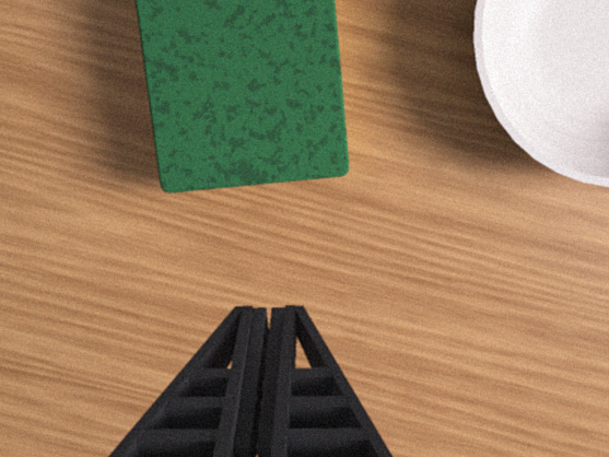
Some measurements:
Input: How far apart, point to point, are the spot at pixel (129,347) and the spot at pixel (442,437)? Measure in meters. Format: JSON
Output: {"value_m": 0.148}
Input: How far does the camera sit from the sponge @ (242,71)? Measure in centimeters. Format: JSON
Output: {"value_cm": 20.2}
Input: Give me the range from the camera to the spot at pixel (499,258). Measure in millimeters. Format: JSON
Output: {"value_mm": 240}
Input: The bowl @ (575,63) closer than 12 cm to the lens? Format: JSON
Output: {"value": false}
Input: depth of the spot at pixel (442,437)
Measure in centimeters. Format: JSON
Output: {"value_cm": 25.3}
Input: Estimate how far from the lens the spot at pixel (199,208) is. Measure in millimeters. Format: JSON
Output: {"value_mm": 240}
